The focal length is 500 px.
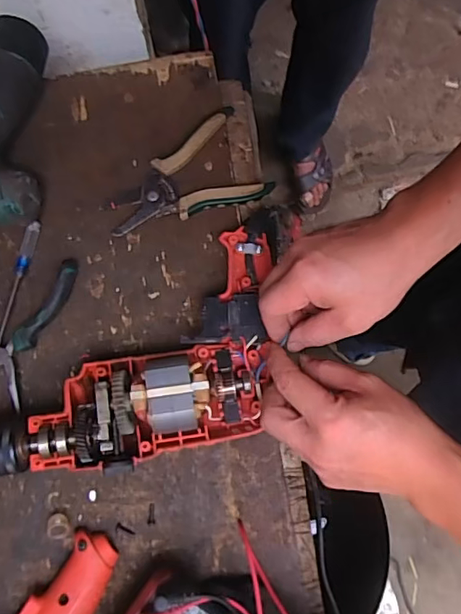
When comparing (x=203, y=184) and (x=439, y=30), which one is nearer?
(x=203, y=184)

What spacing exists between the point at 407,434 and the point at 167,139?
0.35 metres

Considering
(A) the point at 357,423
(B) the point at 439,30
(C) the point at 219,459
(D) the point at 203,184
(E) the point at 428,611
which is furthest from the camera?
(B) the point at 439,30

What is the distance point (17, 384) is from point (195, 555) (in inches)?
8.47

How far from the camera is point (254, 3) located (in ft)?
2.75

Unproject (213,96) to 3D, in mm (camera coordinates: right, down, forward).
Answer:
(-17, -212, 514)

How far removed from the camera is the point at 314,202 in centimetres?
133.6

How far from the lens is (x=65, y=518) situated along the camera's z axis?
0.42 m

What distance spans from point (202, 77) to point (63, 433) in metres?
0.37

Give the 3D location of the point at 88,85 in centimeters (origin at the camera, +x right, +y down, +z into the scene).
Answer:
(-14.3, -22.4, 51.5)

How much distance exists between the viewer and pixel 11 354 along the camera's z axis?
448 millimetres

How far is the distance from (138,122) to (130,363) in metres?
0.24

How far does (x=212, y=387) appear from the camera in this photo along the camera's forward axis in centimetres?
41.1

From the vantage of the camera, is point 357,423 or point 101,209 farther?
point 101,209

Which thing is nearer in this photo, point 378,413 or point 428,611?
point 378,413

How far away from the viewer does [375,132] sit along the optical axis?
4.557 ft

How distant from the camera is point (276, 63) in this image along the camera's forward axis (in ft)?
4.77

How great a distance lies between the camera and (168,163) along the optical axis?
0.49 meters

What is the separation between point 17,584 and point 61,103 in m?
0.45

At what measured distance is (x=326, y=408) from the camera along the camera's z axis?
340mm

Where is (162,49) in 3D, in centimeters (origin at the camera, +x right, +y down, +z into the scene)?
(-17.8, -67.3, 133.7)

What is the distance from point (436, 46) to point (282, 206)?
2.118 feet

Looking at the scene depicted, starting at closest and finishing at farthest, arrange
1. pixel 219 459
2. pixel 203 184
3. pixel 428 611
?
pixel 219 459 → pixel 203 184 → pixel 428 611
